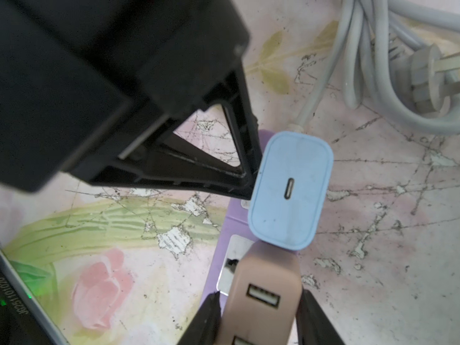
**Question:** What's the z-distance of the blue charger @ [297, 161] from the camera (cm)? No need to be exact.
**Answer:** About 8 cm from the camera.

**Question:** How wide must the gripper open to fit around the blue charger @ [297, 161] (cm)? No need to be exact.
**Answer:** About 3 cm, judging by the image.

